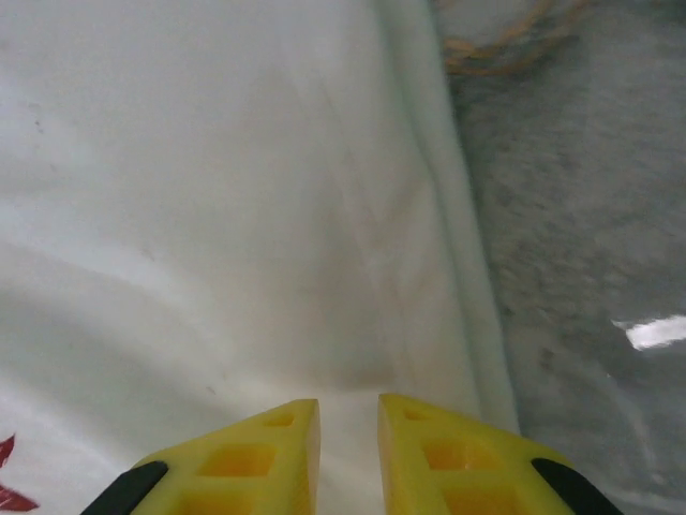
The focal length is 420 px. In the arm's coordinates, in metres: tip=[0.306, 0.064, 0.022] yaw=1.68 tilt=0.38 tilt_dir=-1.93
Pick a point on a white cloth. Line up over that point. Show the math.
White cloth: pixel (239, 235)
Going straight down, the gripper lands at: (361, 393)
Gap right in the image: about -0.029 m
Gap up in the image: about 0.038 m
Image right, in the arm's axes = (cos(yaw), sin(yaw)) = (cos(1.68), sin(1.68)) = (-0.109, 0.994)
Image up, in the arm's axes = (-sin(yaw), cos(yaw)) = (-0.994, -0.109)
Move = gap right * image right + gap up * image up = -0.029 * (-0.109, 0.994) + 0.038 * (-0.994, -0.109) = (-0.035, -0.033) m
New position = tip + move = (0.306, 0.064) + (-0.035, -0.033) = (0.271, 0.031) m
Length of the move = sqrt((-0.035)^2 + (-0.033)^2) = 0.048 m
Already lined up (within 0.02 m)? 0.048 >= 0.02, so no
